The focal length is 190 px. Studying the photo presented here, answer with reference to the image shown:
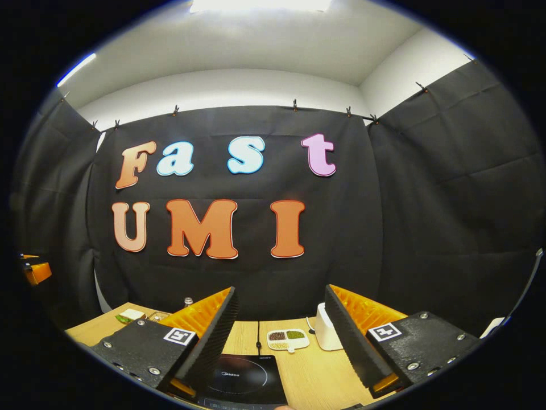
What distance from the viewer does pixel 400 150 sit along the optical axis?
2.690ft

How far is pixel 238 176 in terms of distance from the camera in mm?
897

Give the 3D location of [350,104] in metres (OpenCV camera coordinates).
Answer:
(0.848, -1.280, 1.608)

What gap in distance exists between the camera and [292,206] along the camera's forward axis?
904 mm

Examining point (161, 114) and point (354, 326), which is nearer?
point (354, 326)

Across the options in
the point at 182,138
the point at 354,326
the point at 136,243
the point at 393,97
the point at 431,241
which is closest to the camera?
the point at 354,326

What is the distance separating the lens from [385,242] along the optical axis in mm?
889

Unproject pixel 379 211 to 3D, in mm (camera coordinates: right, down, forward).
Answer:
(627, 41, 948)

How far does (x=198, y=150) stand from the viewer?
2.960ft

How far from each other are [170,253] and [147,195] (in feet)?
1.26

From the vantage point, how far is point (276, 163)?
93.0cm

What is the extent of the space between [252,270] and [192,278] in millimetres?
317

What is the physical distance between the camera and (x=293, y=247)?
86.9cm

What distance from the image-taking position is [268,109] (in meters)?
1.00

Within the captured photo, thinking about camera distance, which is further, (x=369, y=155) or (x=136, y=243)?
(x=369, y=155)

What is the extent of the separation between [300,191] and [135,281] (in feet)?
3.72

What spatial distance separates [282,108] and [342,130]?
1.353 ft
